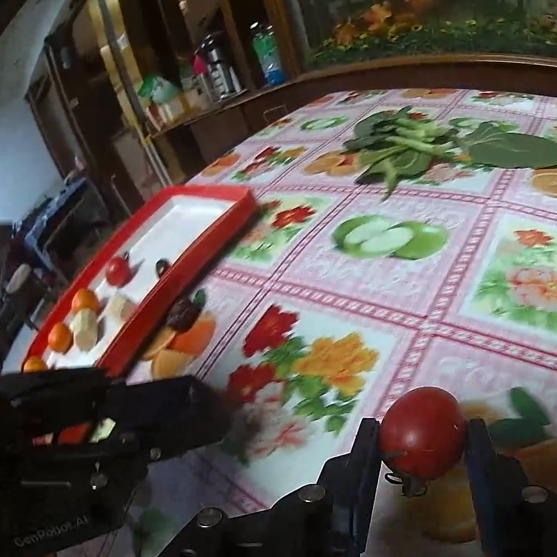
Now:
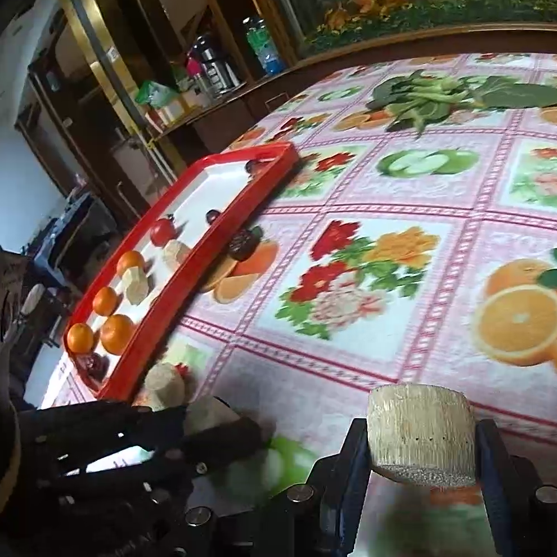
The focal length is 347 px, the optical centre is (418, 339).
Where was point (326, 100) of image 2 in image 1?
[308, 129]
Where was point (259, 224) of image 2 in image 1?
[204, 287]
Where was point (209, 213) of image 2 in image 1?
[159, 263]
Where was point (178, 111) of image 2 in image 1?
[178, 110]
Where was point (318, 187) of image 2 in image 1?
[269, 250]
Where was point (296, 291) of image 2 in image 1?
[222, 393]
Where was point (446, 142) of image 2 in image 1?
[416, 210]
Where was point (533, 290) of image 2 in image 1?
hidden
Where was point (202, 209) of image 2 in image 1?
[157, 252]
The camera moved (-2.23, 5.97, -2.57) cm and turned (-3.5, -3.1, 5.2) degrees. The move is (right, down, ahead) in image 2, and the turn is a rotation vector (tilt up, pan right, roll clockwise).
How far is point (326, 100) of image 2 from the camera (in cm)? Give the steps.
Same point in image 1: (308, 129)
Lens distortion: too large to triangulate
Depth ≈ 44.3 cm
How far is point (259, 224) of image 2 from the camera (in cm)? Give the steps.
Same point in image 1: (204, 287)
Lens distortion: too large to triangulate
Depth ≈ 26.9 cm
